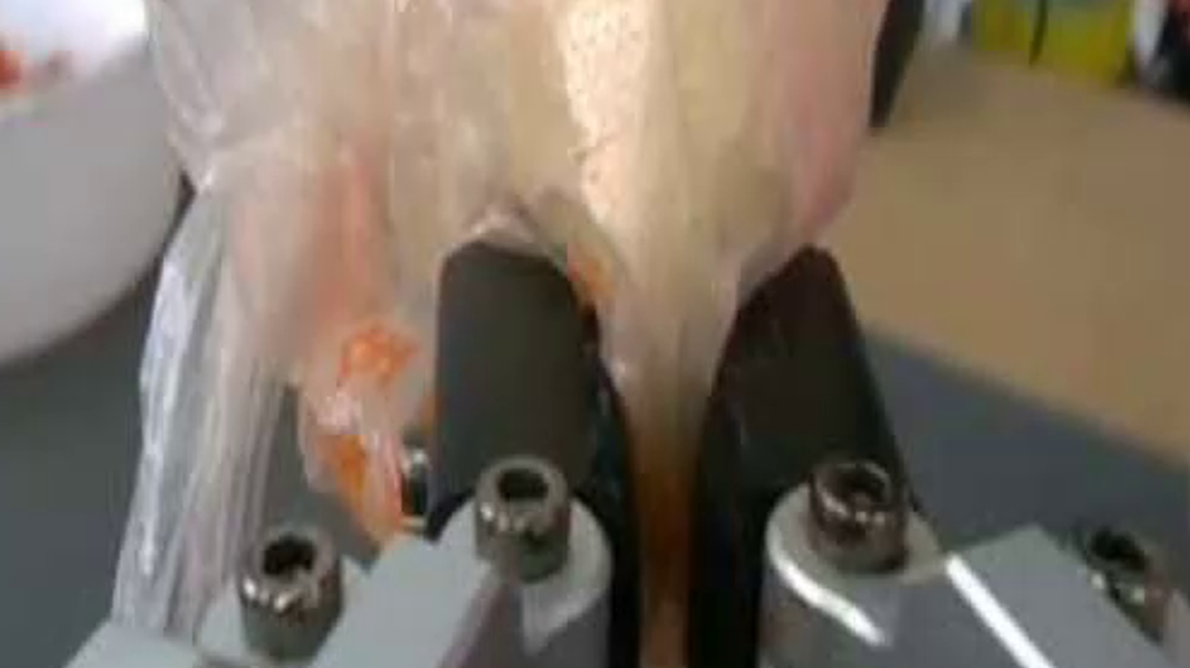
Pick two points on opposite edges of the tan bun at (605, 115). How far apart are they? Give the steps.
Physical size: about 4.1 cm
Edges: (391, 121), (797, 111)
Size in the image = sqrt((797 - 391)^2 + (121 - 111)^2) = 406 px
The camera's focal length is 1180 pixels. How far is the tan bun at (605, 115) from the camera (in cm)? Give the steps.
Distance from the camera = focal length * physical size / size in the image = 1180 * 4.1 / 406 = 11.9 cm
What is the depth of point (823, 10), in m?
0.115
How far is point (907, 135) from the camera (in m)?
0.607
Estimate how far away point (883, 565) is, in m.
0.088
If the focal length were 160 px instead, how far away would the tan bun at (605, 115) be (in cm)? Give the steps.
Distance from the camera = focal length * physical size / size in the image = 160 * 4.1 / 406 = 1.6 cm
